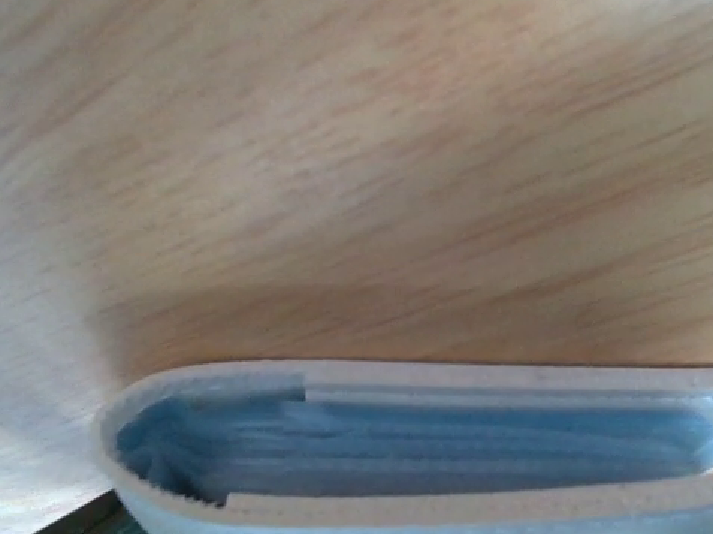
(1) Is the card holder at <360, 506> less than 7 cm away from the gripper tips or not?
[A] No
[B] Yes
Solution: [B] Yes
